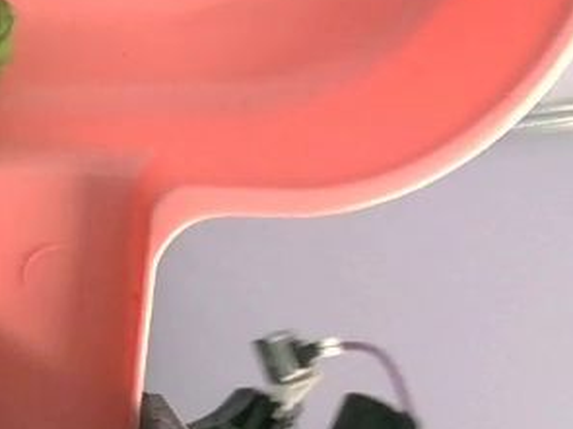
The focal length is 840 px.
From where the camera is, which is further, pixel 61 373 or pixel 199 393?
pixel 199 393

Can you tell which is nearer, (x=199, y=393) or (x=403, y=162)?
(x=403, y=162)

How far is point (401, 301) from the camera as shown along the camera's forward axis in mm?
1116

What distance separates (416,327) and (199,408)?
29.1 centimetres

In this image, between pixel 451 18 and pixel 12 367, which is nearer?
pixel 12 367

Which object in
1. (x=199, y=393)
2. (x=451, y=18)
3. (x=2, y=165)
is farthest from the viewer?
(x=199, y=393)

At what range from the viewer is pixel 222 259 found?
3.894ft

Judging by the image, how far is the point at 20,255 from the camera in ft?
0.374

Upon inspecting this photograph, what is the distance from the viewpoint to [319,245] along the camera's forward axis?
1172 millimetres

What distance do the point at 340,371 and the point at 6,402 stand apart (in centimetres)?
98.9

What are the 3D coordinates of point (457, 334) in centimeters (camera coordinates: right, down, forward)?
(20.1, 15.0, 108.7)

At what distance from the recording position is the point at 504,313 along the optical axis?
43.04 inches

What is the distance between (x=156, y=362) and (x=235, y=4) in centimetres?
102.2

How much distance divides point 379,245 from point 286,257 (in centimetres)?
12.1

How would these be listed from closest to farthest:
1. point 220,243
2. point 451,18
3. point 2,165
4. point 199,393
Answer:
1. point 2,165
2. point 451,18
3. point 199,393
4. point 220,243

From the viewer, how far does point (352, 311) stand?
1.119 metres

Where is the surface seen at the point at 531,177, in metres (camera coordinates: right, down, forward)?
(0.298, -0.041, 1.177)

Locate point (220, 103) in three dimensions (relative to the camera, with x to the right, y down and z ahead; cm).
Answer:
(-1.1, -1.8, 13.8)

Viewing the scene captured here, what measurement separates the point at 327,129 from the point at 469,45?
0.074 ft

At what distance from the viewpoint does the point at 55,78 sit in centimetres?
13.3

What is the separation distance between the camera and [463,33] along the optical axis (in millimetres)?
135

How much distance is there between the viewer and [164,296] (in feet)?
3.838

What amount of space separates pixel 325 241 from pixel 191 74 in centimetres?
104.0
